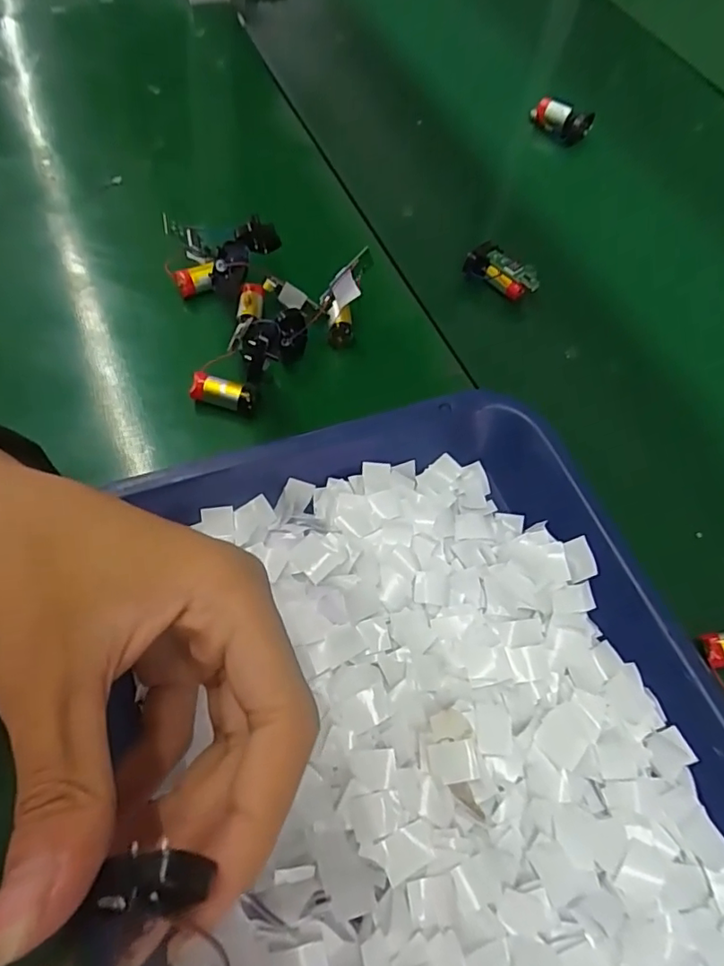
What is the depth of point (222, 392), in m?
0.304
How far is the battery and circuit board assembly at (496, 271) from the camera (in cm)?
38.4
